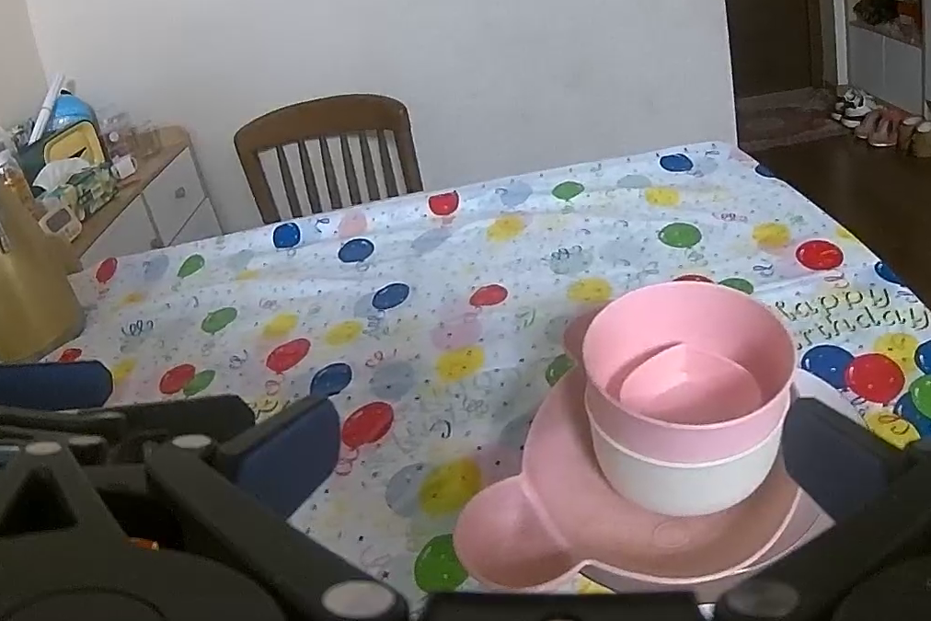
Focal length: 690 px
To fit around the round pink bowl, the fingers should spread 11 cm.
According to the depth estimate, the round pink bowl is 39 cm from the camera.
